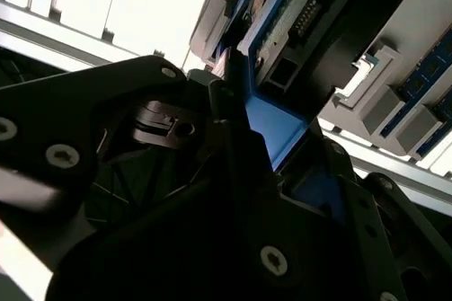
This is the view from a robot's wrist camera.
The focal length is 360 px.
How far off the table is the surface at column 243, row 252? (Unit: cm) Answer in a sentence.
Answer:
Its height is 21.4 centimetres.
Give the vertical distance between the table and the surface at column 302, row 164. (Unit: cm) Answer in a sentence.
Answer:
Its height is 15.8 centimetres.
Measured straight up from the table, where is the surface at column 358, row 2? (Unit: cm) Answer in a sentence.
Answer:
Its height is 15.3 centimetres.
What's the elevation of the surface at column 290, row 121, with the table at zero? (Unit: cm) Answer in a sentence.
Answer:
Its height is 15.4 centimetres.
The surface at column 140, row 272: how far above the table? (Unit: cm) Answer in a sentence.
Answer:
It's 21.9 centimetres up.
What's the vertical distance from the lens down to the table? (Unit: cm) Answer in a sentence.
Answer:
It's 25.6 centimetres up.
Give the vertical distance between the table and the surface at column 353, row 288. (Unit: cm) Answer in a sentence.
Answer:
It's 21.4 centimetres up.
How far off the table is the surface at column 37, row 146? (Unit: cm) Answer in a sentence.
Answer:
It's 20.2 centimetres up.
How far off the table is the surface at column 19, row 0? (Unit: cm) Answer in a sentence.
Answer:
It's 0.0 centimetres up.
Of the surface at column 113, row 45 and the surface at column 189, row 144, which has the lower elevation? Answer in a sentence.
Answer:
The surface at column 113, row 45 is lower.
